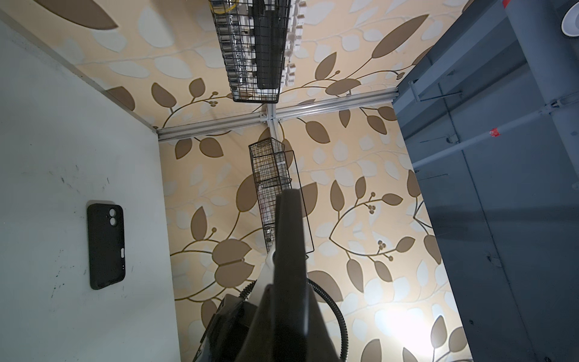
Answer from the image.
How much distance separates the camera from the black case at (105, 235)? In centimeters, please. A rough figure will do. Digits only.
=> 40
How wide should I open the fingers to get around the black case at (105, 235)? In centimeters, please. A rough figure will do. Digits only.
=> 7
